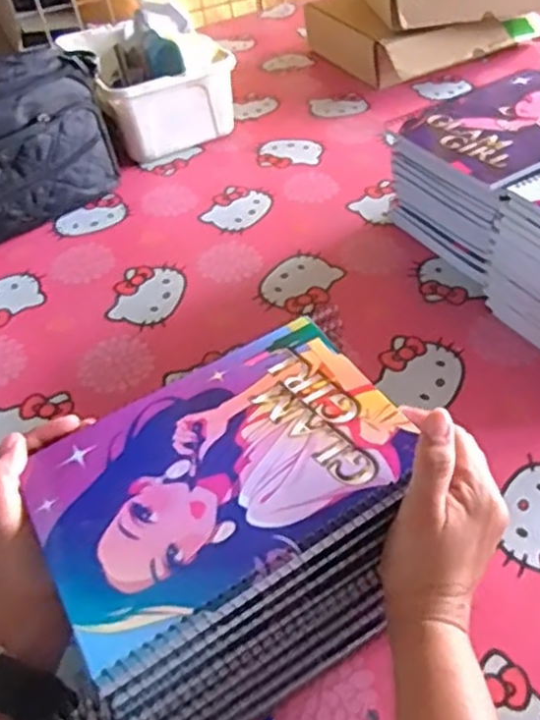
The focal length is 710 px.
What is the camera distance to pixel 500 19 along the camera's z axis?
91.6cm

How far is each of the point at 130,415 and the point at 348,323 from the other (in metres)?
0.247

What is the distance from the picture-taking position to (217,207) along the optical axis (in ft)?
2.576

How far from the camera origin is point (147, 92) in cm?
81.5

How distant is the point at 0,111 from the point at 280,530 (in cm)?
55.5

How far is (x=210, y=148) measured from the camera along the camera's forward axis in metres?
0.887

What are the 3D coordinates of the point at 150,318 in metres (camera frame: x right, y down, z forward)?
(-0.107, -0.042, 0.674)

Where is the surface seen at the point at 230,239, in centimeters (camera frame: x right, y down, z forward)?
(-3.8, -13.1, 74.5)

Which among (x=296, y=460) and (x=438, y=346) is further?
(x=438, y=346)

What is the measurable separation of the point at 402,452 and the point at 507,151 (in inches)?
12.64

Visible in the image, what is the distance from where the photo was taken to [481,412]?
1.771 feet

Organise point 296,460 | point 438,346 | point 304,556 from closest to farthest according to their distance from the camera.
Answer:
1. point 304,556
2. point 296,460
3. point 438,346

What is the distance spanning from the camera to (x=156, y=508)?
0.395 metres

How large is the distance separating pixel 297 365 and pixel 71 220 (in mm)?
447

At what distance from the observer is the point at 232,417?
43.0cm

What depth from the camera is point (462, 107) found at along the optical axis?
25.12 inches

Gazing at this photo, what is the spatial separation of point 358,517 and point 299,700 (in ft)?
0.398

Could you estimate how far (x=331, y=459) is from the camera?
0.398m

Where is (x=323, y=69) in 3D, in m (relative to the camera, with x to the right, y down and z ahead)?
(0.084, -0.454, 1.050)

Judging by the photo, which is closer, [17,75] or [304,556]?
[304,556]

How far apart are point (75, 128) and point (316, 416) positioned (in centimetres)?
49.9

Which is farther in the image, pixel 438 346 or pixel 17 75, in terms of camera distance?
pixel 17 75

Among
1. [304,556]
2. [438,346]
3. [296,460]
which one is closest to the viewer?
[304,556]
